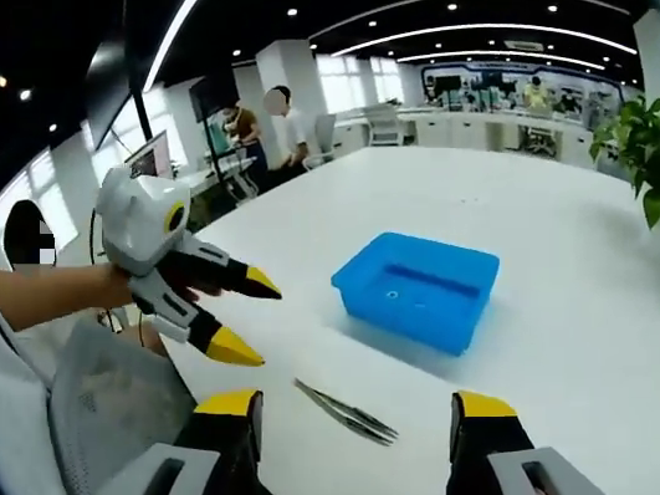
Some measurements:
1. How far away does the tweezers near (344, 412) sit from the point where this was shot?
About 8.3 inches.
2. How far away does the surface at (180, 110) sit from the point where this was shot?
About 118.7 inches.
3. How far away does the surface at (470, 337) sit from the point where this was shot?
About 8.3 inches.
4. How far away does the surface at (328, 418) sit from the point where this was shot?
About 8.2 inches.
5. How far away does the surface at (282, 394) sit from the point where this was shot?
About 9.5 inches.
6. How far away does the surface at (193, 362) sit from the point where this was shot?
About 12.0 inches.
